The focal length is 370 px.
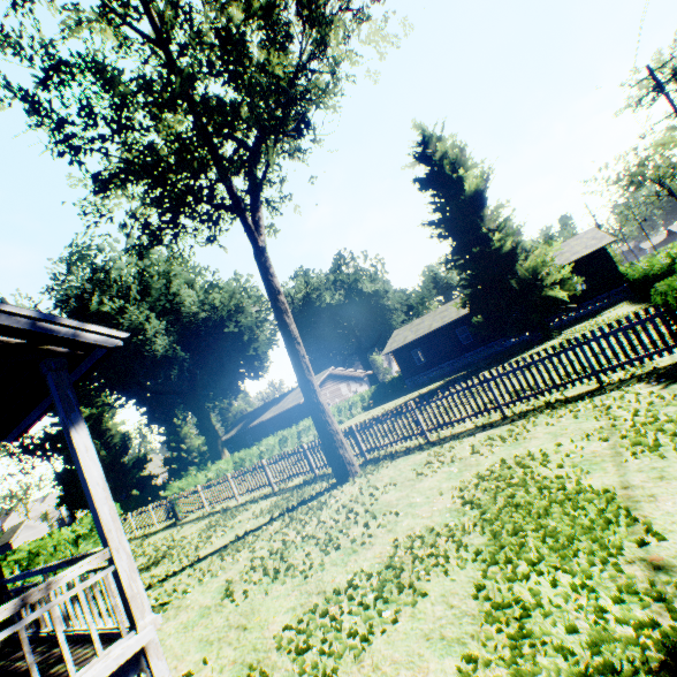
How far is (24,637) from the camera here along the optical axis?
339cm

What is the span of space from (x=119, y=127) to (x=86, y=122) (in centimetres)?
83

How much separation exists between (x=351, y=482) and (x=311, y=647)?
22.9ft

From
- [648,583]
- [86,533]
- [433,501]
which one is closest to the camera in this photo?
[648,583]

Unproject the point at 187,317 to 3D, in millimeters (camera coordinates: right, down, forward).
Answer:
(-13767, -1889, 33032)

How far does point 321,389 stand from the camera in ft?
132

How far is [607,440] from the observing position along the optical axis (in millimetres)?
6255

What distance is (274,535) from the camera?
30.4 feet

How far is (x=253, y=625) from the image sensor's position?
5.34 m

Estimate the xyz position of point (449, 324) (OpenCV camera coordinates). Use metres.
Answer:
(10.75, -1.35, 36.25)

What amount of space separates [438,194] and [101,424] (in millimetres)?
50894

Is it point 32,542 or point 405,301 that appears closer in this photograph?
point 32,542

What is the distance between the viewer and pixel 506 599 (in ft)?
12.2

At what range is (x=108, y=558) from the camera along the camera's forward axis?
4.22 meters

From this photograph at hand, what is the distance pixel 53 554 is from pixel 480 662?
83.3ft

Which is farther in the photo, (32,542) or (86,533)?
(86,533)

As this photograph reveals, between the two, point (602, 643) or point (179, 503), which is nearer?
point (602, 643)

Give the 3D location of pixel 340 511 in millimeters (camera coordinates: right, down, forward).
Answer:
(27, 4111, 8630)

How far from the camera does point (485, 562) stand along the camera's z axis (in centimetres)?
445

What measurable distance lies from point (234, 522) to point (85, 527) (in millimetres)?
14790

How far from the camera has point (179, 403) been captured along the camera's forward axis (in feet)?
143

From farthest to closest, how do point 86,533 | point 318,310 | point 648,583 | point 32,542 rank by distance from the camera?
point 318,310 > point 86,533 > point 32,542 > point 648,583

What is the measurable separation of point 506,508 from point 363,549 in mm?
2469
